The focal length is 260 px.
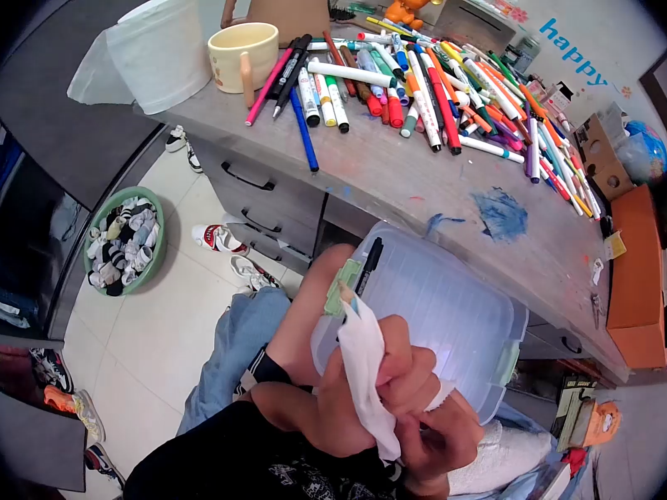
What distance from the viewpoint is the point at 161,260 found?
967 mm

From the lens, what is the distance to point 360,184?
0.250 m

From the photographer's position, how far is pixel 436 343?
0.983 feet

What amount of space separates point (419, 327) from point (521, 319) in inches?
7.98

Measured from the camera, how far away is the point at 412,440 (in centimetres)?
15.2

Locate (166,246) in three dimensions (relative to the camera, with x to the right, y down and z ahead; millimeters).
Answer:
(-743, -24, 965)

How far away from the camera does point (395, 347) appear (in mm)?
127

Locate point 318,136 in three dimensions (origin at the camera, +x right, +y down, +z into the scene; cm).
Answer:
(-1.7, -12.5, 26.4)

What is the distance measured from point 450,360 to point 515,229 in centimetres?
19.4

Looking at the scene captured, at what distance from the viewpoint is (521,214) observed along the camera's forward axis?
279 millimetres

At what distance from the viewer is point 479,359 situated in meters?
0.303

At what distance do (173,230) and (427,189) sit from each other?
42.91 inches

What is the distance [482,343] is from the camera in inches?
12.30

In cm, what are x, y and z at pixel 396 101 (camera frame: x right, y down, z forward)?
(7.9, -19.3, 28.5)

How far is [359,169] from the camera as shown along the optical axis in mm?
256
